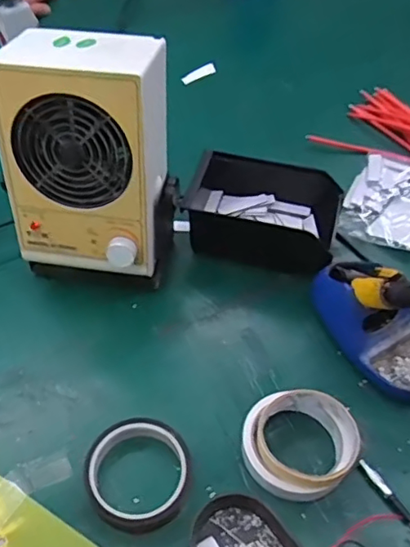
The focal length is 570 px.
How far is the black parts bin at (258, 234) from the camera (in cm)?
65.7
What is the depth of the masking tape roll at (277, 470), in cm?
49.5
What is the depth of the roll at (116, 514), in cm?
49.1
